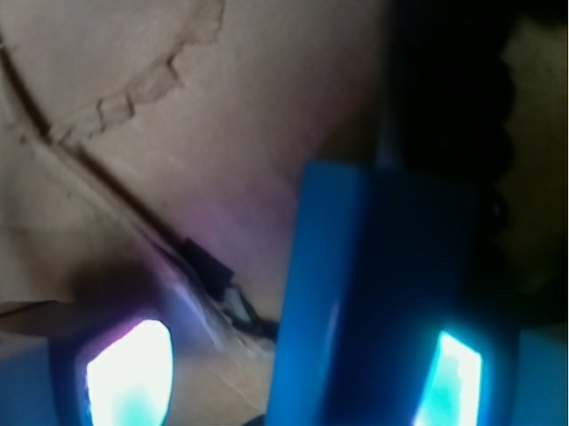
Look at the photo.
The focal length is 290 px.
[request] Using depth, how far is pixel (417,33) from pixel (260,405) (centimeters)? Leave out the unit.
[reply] 8.3
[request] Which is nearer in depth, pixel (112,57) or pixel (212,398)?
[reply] pixel (112,57)
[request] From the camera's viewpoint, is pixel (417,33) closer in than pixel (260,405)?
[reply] Yes
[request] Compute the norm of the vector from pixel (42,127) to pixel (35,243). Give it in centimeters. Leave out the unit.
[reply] 2.6
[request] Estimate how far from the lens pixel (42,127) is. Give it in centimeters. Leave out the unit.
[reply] 4.8
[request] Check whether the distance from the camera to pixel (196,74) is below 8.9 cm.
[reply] Yes
